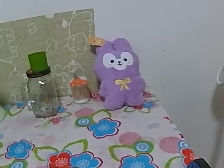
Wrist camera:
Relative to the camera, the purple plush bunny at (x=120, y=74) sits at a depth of 67.0 centimetres.
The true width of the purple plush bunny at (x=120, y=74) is 13.4 centimetres.
